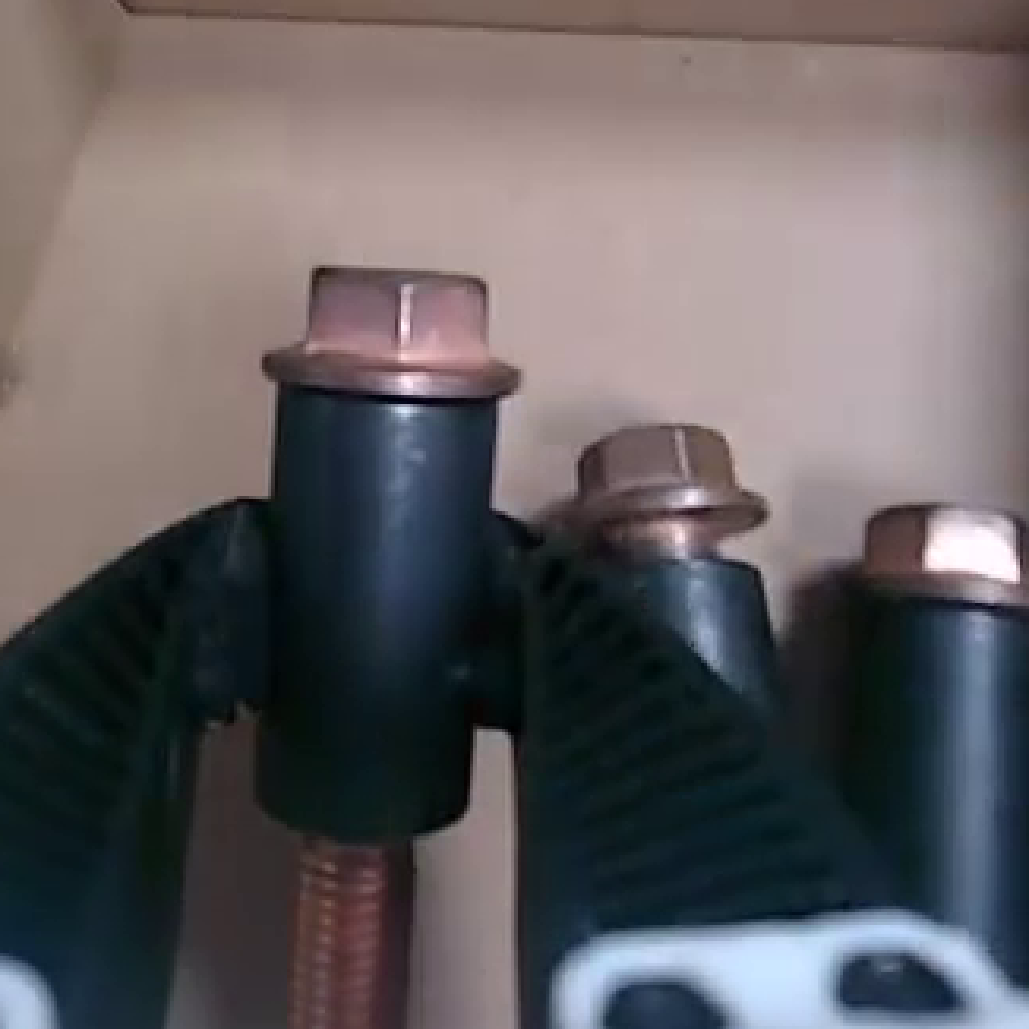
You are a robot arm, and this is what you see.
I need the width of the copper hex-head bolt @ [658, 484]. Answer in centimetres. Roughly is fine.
2 cm

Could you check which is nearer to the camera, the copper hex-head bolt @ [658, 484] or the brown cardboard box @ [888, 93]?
the copper hex-head bolt

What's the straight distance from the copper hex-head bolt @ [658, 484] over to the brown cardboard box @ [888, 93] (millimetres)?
64 mm

